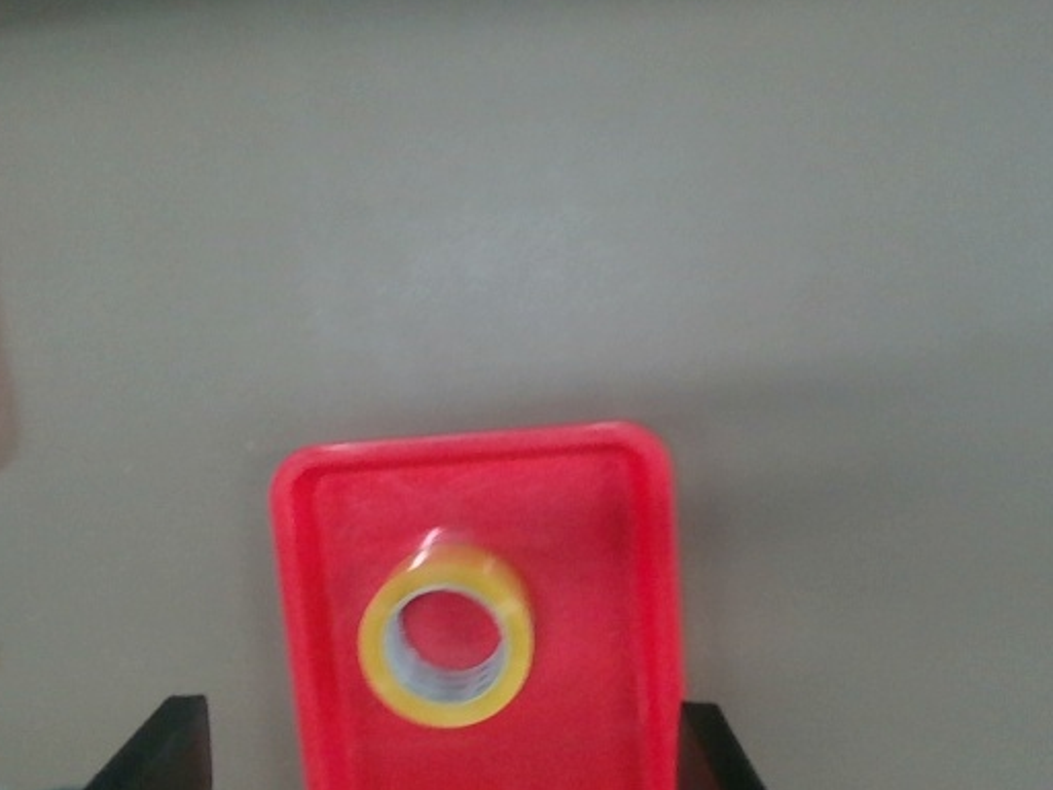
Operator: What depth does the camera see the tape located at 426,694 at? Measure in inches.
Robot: The camera is 20.8 in from the tape located at 426,694.
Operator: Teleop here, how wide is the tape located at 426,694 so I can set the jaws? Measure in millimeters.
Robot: Roughly 112 mm.
